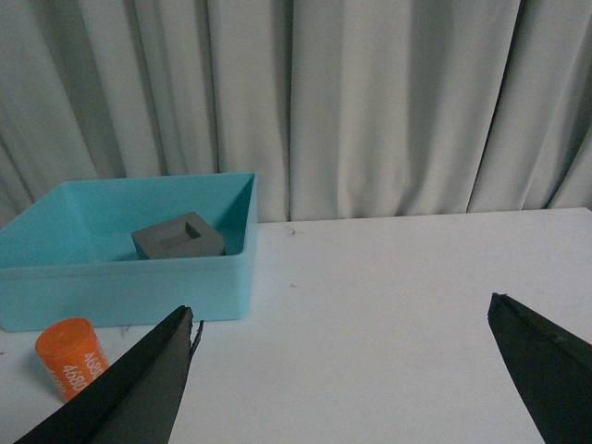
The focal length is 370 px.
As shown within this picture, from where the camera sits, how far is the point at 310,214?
0.652 metres

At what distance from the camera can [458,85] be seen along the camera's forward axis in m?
0.530

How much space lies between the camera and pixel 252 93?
53.0cm

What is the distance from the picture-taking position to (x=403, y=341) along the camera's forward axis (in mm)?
422

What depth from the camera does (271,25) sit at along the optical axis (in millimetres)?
486

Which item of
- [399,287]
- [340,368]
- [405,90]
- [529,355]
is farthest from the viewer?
[405,90]

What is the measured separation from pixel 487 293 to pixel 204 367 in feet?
1.211

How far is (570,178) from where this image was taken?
2.074 feet

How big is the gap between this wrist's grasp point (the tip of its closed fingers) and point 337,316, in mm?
372

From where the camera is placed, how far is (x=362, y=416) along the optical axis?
1.139 feet

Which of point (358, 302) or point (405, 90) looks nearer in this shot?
point (358, 302)

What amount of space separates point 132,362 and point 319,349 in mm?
363

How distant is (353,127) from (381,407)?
1.271ft

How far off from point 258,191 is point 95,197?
0.264 meters

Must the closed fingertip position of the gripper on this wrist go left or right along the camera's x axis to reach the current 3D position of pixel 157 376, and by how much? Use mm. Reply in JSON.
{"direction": "left", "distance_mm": 38}

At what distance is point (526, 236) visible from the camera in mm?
597

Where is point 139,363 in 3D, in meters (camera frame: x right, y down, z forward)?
(-0.032, 0.028, 0.075)

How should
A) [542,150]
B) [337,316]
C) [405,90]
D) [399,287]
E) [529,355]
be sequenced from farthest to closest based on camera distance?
[542,150]
[405,90]
[399,287]
[337,316]
[529,355]

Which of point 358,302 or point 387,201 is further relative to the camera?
point 387,201

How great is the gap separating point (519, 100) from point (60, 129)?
684 millimetres

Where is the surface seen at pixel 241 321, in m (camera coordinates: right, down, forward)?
(-0.068, 0.118, 0.456)

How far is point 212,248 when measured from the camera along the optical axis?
0.465 metres

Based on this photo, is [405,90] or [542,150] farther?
[542,150]

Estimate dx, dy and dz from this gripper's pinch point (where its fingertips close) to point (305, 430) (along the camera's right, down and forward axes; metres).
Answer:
(0.001, 0.166, 0.237)

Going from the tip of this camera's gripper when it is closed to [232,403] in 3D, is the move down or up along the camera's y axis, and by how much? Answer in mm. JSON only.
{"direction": "down", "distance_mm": 153}

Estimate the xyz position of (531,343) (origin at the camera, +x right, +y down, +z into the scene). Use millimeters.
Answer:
(54, 27, 84)

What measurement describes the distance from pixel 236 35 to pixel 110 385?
1.646 feet
